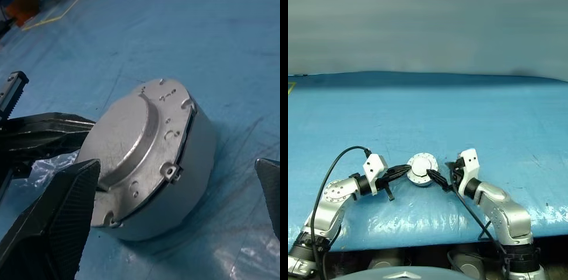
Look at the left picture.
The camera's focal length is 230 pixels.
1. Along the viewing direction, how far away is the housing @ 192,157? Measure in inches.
4.3 inches
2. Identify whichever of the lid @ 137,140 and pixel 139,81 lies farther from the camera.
pixel 139,81
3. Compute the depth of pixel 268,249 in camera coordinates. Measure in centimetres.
10.3 centimetres
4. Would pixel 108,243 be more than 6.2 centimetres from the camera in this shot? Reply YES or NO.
YES
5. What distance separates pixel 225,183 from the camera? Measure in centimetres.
13.2 centimetres
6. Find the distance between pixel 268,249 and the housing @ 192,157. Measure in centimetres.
5.6 centimetres
